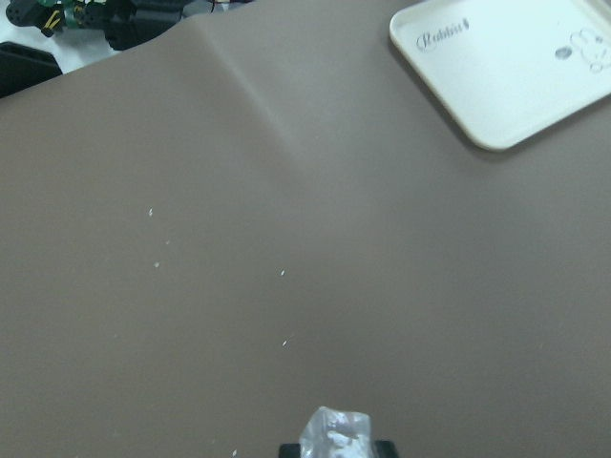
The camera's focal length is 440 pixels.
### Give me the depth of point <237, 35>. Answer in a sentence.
From the viewpoint of this photo, point <237, 35> is 22.0 in away.

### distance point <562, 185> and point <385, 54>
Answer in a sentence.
The real-world distance between point <562, 185> and point <385, 54> is approximately 10.6 in.

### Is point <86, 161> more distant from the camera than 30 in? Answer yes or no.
No

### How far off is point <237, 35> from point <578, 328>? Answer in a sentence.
distance from point <578, 328> to point <237, 35> is roughly 20.2 in

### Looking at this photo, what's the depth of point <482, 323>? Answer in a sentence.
Point <482, 323> sits 17.3 in from the camera.

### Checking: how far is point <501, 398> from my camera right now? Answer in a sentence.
By my estimate, point <501, 398> is 16.2 in from the camera.

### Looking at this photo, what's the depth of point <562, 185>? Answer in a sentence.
From where the picture was taken, point <562, 185> is about 20.6 in away.

